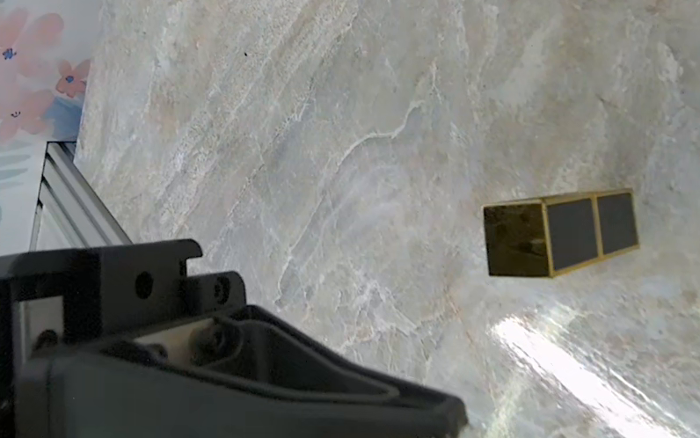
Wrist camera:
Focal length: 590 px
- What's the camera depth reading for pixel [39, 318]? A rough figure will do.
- ~14 centimeters.
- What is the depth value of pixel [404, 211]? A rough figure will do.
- ~32 centimeters.
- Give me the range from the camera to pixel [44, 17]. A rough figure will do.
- ~61 centimeters.
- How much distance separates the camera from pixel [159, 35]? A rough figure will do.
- ~49 centimeters.
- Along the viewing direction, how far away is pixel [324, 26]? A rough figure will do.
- ~35 centimeters.
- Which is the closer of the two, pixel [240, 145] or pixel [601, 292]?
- Pixel [601, 292].
